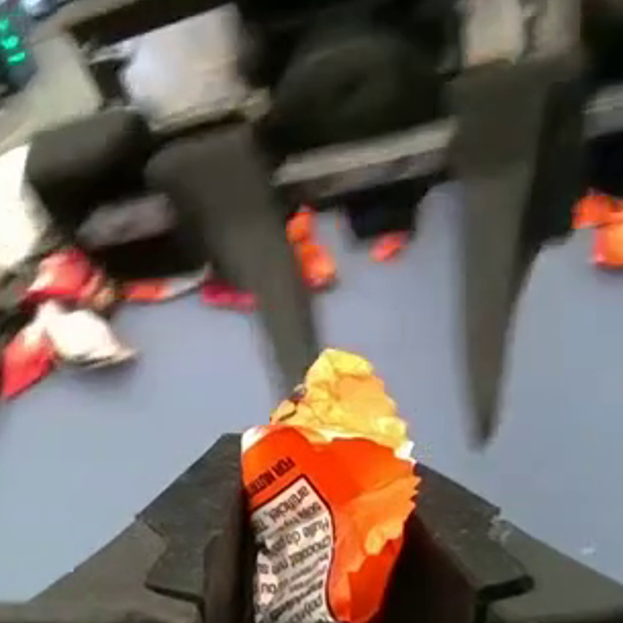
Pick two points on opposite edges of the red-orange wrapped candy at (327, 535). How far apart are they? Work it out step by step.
True size ~ 1.8 cm
Edges: (251, 533), (402, 537)
Size in the image = sqrt((402 - 251)**2 + (537 - 533)**2) = 151 px
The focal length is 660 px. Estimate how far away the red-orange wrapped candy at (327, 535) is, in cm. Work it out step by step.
Distance = focal length * true size / size in the image = 660 * 1.8 / 151 = 7.9 cm
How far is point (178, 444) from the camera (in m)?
0.430
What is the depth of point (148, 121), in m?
0.177
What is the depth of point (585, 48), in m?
0.149
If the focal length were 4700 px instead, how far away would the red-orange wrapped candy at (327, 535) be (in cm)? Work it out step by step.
Distance = focal length * true size / size in the image = 4700 * 1.8 / 151 = 56.0 cm
